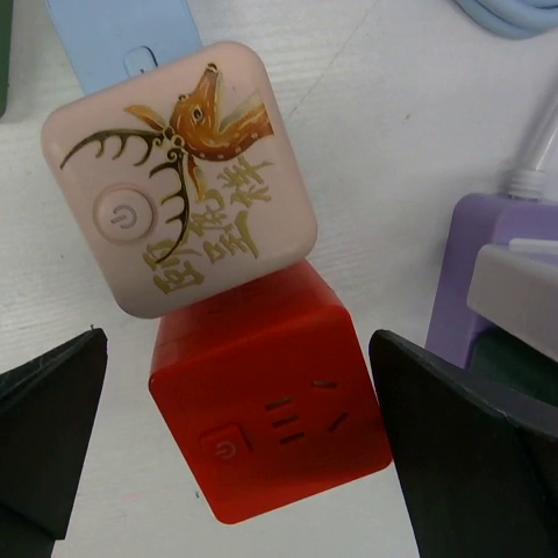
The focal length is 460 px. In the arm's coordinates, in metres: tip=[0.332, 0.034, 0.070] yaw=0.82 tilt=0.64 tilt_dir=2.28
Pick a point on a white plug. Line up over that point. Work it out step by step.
White plug: pixel (541, 302)
Where the gripper would land: (237, 341)
Gap right in the picture ≈ 0.097 m
Gap up in the picture ≈ 0.013 m
Picture right, in the arm's axes = (cos(yaw), sin(yaw)) = (cos(0.82), sin(0.82)) = (0.682, 0.731)
Picture up, in the arm's axes = (-sin(yaw), cos(yaw)) = (-0.731, 0.682)
Move = gap right * picture right + gap up * picture up = 0.097 * (0.682, 0.731) + 0.013 * (-0.731, 0.682) = (0.057, 0.080) m
Target = tip + move = (0.332, 0.034) + (0.057, 0.080) = (0.389, 0.114) m
Length of the move = sqrt(0.057^2 + 0.080^2) = 0.098 m
Already lined up (within 0.02 m)? 0.098 >= 0.02, so no
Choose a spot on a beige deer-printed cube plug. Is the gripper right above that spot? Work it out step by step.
Beige deer-printed cube plug: pixel (174, 174)
Where the gripper would land: (237, 341)
Gap right in the picture ≈ -0.017 m
Gap up in the picture ≈ 0.053 m
Picture right, in the arm's axes = (cos(yaw), sin(yaw)) = (cos(0.82), sin(0.82)) = (0.682, 0.731)
Picture up, in the arm's axes = (-sin(yaw), cos(yaw)) = (-0.731, 0.682)
Move = gap right * picture right + gap up * picture up = -0.017 * (0.682, 0.731) + 0.053 * (-0.731, 0.682) = (-0.050, 0.024) m
Target = tip + move = (0.332, 0.034) + (-0.050, 0.024) = (0.282, 0.058) m
Length of the move = sqrt((-0.050)^2 + 0.024^2) = 0.055 m
Lined up (within 0.02 m)? 0.055 >= 0.02, so no
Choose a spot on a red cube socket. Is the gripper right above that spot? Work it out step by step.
Red cube socket: pixel (267, 430)
Where the gripper would land: (237, 341)
Gap right in the picture ≈ 0.007 m
Gap up in the picture ≈ -0.018 m
Picture right, in the arm's axes = (cos(yaw), sin(yaw)) = (cos(0.82), sin(0.82)) = (0.682, 0.731)
Picture up, in the arm's axes = (-sin(yaw), cos(yaw)) = (-0.731, 0.682)
Move = gap right * picture right + gap up * picture up = 0.007 * (0.682, 0.731) + (-0.018) * (-0.731, 0.682) = (0.018, -0.007) m
Target = tip + move = (0.332, 0.034) + (0.018, -0.007) = (0.350, 0.027) m
Length of the move = sqrt(0.018^2 + (-0.007)^2) = 0.019 m
Lined up (within 0.02 m)? 0.019 < 0.02, so yes
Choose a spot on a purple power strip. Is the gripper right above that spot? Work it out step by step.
Purple power strip: pixel (512, 244)
Where the gripper would land: (237, 341)
Gap right in the picture ≈ 0.111 m
Gap up in the picture ≈ 0.026 m
Picture right, in the arm's axes = (cos(yaw), sin(yaw)) = (cos(0.82), sin(0.82)) = (0.682, 0.731)
Picture up, in the arm's axes = (-sin(yaw), cos(yaw)) = (-0.731, 0.682)
Move = gap right * picture right + gap up * picture up = 0.111 * (0.682, 0.731) + 0.026 * (-0.731, 0.682) = (0.057, 0.099) m
Target = tip + move = (0.332, 0.034) + (0.057, 0.099) = (0.389, 0.133) m
Length of the move = sqrt(0.057^2 + 0.099^2) = 0.114 m
Lined up (within 0.02 m)? 0.114 >= 0.02, so no
